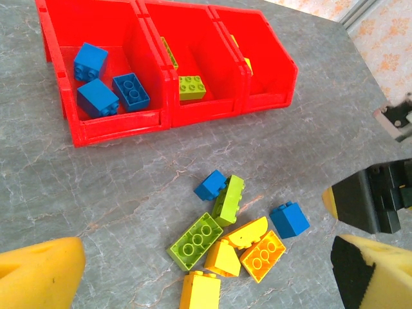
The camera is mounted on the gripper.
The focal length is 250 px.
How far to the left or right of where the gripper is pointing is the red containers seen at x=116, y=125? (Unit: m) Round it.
0.10 m to the left
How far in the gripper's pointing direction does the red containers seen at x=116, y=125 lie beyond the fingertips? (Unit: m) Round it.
0.21 m
